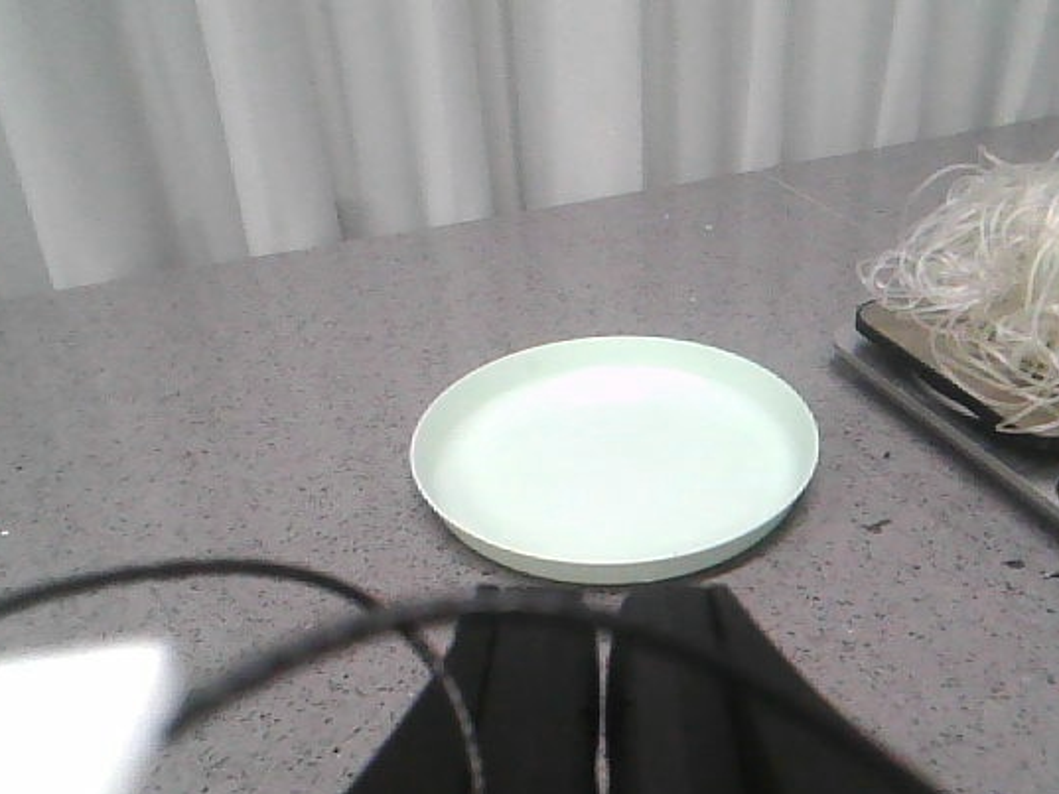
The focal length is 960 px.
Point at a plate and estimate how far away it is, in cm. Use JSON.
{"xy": [586, 462], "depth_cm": 45.1}
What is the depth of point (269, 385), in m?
0.533
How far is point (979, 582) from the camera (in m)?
0.376
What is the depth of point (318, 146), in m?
0.693
